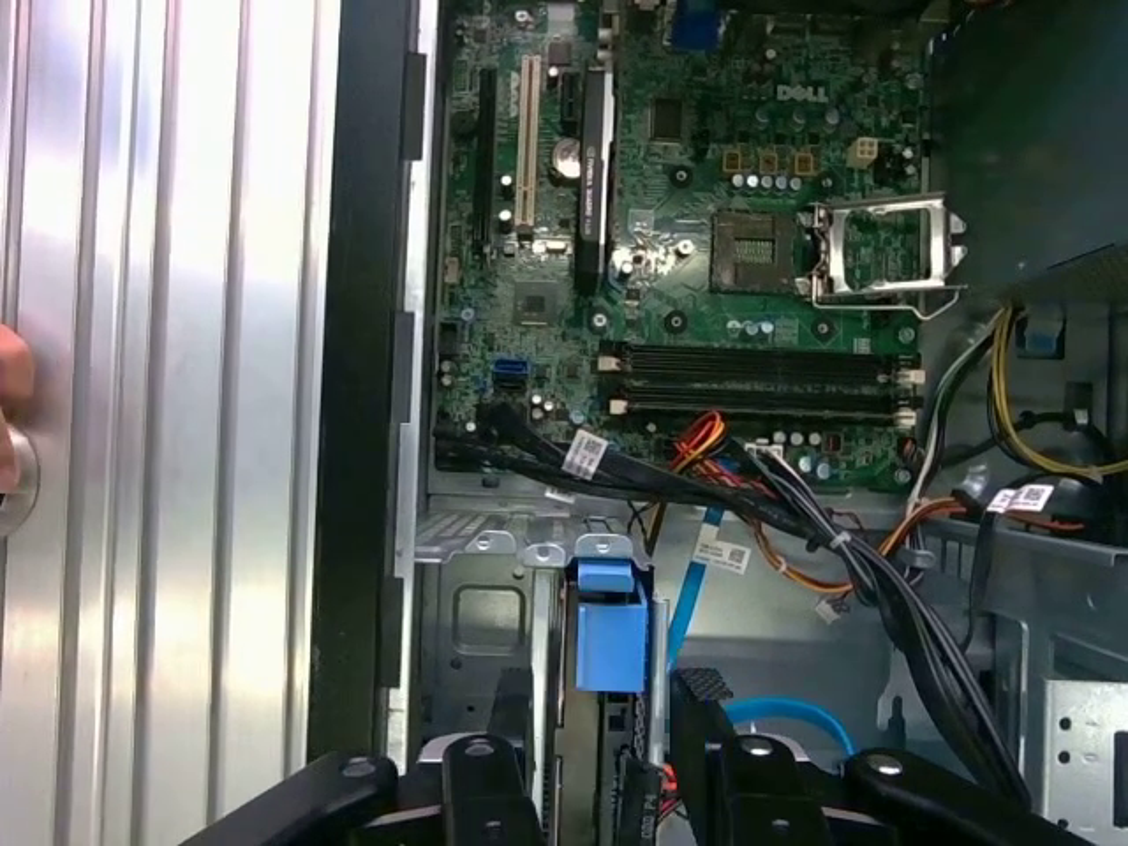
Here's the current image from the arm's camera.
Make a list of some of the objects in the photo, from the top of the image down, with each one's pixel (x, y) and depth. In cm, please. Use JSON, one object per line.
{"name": "black RAM slot", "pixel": [487, 89], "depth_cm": 35.2}
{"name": "green computer motherboard", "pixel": [624, 244], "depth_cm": 35.5}
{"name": "metal CPU socket bracket", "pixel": [829, 286], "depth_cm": 35.1}
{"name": "yellow cable", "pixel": [1005, 328], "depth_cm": 33.9}
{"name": "black RAM slot", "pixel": [638, 362], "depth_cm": 34.4}
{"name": "black RAM slot", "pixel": [822, 406], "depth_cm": 34.4}
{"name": "yellow cable", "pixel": [772, 557], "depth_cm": 34.3}
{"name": "blue cable", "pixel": [695, 573], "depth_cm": 31.3}
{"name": "blue plastic latch", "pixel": [614, 615], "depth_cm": 21.1}
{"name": "black cable bundle", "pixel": [943, 679], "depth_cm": 25.1}

